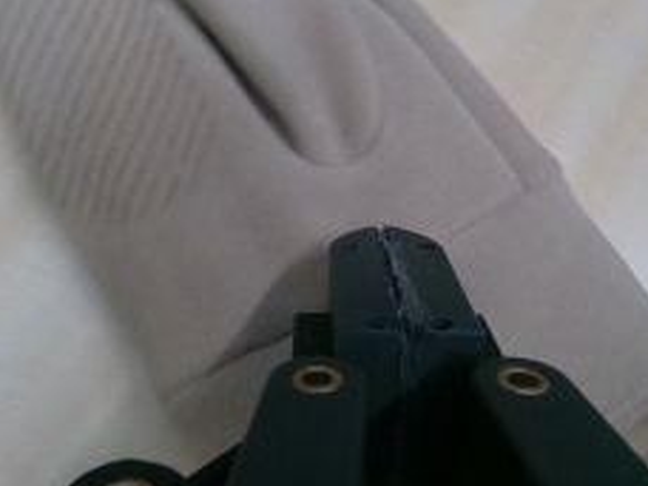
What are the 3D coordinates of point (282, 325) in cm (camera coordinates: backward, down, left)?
(-9.5, 1.3, 0.6)

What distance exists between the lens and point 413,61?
0.411 feet

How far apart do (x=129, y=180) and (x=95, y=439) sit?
43 millimetres

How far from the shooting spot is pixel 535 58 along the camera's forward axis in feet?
0.488

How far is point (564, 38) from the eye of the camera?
0.501 feet

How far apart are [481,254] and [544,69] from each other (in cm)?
6.3

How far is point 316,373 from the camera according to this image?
0.243 feet

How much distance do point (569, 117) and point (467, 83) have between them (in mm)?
32

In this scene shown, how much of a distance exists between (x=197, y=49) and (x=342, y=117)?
29mm

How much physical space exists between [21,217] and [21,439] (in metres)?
0.040

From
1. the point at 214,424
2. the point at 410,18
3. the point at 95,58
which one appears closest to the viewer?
the point at 214,424

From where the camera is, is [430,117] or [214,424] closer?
[214,424]

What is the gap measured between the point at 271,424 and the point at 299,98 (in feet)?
0.222

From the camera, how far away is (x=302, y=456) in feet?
0.197

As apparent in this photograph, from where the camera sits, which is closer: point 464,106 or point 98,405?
point 98,405

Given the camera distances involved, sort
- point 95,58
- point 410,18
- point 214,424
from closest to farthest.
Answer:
1. point 214,424
2. point 95,58
3. point 410,18

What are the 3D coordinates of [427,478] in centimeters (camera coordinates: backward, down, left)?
(-8.0, 3.1, -1.3)

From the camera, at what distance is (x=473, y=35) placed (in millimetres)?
148

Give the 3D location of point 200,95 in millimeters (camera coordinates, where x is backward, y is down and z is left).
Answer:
(-109, -26, 22)

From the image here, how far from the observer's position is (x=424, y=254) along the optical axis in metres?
0.096

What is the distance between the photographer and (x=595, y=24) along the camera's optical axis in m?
0.157

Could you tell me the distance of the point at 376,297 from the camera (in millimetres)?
86

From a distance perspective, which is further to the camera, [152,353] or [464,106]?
[464,106]
